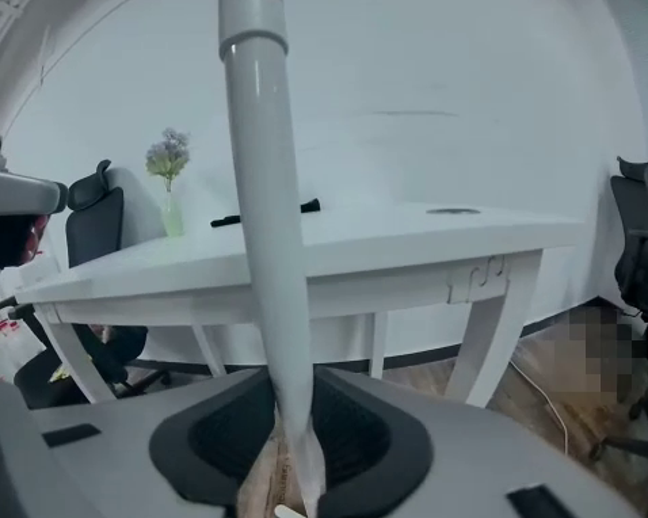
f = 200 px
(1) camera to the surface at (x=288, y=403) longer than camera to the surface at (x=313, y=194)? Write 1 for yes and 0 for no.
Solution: 0
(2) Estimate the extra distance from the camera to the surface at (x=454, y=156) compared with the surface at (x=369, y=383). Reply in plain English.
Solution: Something like 58.8 cm.
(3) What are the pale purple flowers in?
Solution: They are in a light green vase.
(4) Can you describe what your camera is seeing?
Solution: A white table with a vase of flowers and a dark object on it stands against a white wall, with black office chairs on either side and a pale vertical pole in the foreground.
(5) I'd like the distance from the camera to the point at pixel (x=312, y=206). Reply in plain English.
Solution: Close to 60.4 cm.
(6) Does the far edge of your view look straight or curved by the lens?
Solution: Curved, like a wide-angle lens.
